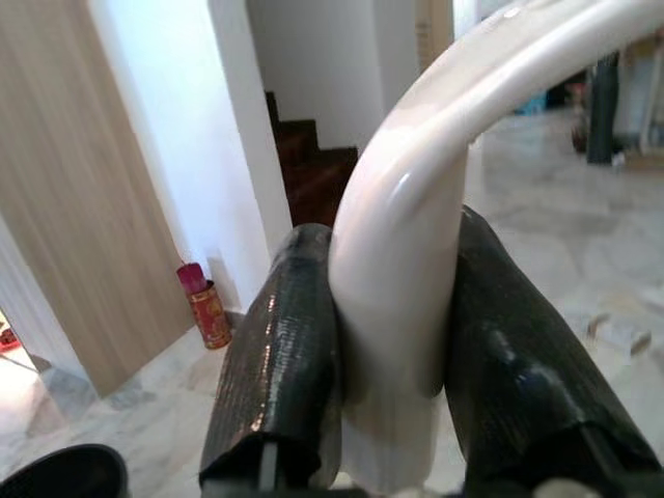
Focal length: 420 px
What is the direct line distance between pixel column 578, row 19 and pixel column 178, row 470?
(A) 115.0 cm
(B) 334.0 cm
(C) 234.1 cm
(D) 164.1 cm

(A)

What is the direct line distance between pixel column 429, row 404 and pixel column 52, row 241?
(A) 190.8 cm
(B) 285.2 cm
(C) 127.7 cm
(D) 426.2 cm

(C)

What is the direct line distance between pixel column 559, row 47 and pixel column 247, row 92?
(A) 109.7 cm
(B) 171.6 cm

(A)

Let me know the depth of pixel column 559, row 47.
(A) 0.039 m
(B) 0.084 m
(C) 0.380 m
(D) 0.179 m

(B)

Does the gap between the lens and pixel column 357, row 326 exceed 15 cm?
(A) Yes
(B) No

(B)

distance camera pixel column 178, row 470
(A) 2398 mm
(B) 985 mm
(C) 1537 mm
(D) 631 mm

(B)

